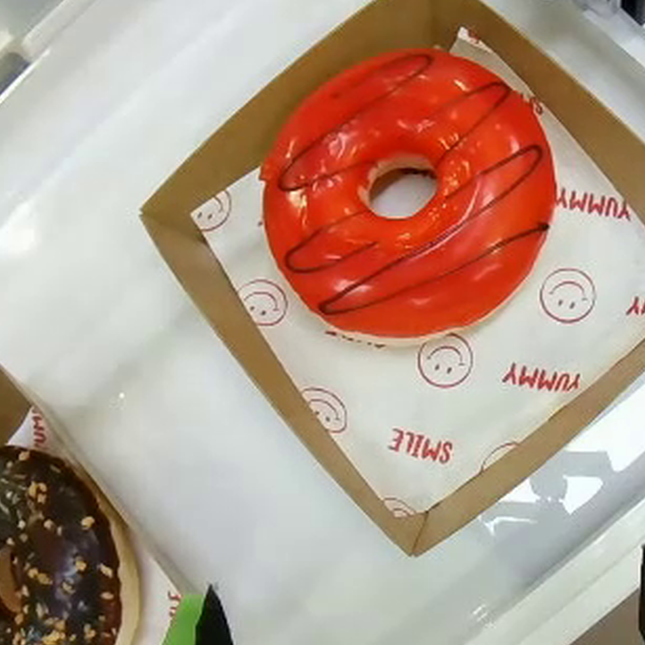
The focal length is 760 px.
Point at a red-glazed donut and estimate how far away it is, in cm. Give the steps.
Position in the image: (433, 272)
Opposite edges: (278, 262), (542, 130)
Span in pixels = sqrt((542 - 278)^2 + (262 - 130)^2) = 295 px
Real span: about 8.9 cm
Distance from the camera = focal length * real span / span in pixels = 760 * 8.9 / 295 = 22.9 cm
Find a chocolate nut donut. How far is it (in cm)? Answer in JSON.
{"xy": [30, 568], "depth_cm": 21.7}
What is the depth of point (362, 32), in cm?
23.9
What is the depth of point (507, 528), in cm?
23.4
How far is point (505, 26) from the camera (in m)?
0.229
